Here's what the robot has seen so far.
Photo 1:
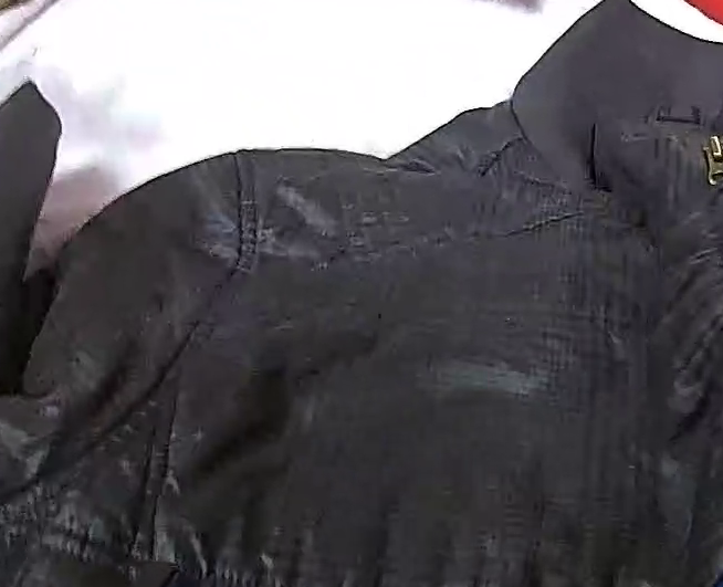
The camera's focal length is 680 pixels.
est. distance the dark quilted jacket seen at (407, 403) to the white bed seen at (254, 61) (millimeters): 234
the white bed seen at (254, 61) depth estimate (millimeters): 353
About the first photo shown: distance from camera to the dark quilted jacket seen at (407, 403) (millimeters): 200
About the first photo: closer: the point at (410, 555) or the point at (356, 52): point at (410, 555)
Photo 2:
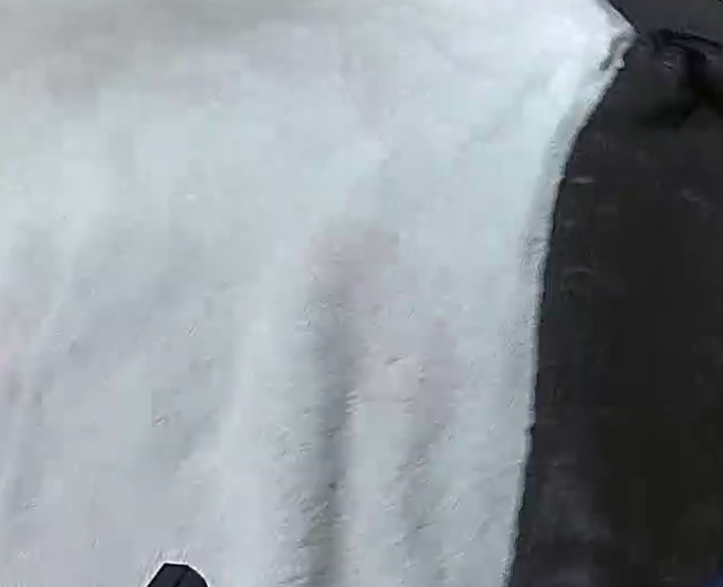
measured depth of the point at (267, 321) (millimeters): 183
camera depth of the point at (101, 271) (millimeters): 181
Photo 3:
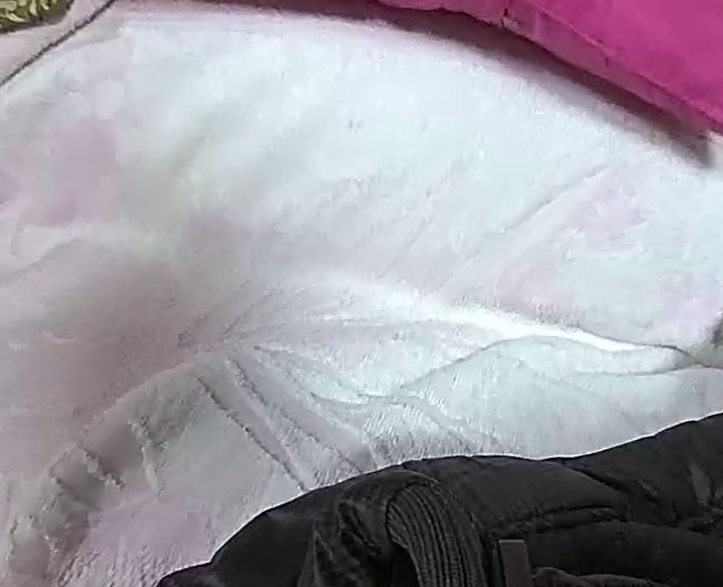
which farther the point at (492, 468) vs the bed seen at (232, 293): bed seen at (232, 293)
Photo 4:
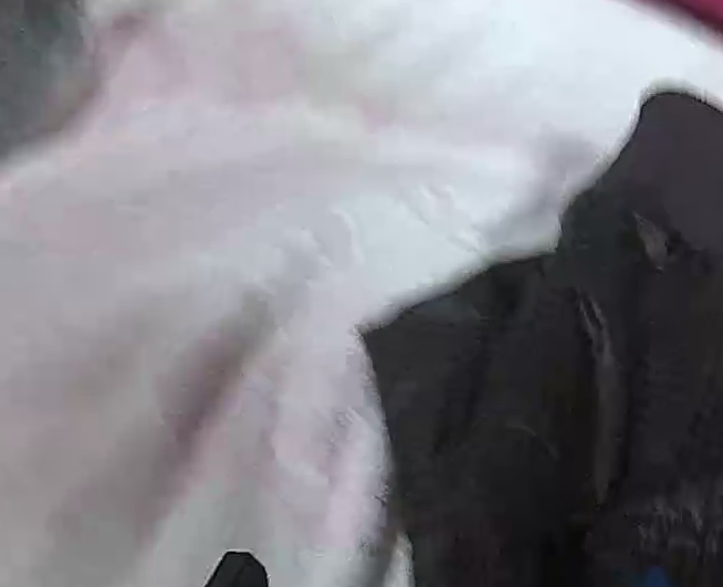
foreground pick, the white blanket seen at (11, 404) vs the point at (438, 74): white blanket seen at (11, 404)
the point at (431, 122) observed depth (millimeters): 364
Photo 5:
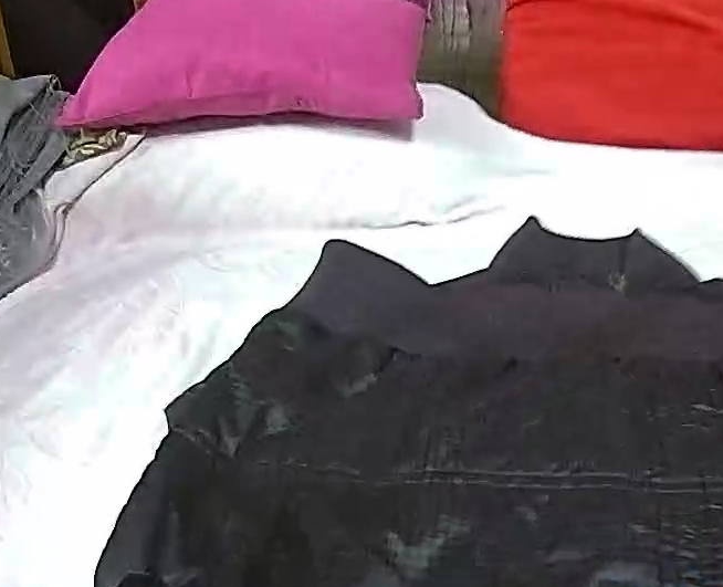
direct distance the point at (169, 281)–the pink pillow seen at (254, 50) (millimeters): 253
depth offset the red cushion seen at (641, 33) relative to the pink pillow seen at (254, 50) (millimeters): 157
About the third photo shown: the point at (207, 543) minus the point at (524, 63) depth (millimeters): -81
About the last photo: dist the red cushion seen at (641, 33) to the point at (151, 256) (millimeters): 682
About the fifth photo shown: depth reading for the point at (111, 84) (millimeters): 680
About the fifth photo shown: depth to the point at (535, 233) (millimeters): 522
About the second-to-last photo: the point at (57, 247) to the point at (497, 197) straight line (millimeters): 206
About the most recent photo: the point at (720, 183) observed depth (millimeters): 675
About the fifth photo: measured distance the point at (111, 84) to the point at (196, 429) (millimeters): 481
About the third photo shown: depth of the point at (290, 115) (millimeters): 299
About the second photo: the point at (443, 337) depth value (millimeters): 193
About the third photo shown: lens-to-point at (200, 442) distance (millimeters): 238
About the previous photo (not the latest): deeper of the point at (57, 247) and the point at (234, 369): point at (57, 247)
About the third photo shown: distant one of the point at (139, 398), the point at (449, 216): point at (449, 216)
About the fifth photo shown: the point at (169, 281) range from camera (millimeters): 596
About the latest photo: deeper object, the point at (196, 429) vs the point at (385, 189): point at (385, 189)
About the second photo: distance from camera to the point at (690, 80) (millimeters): 281
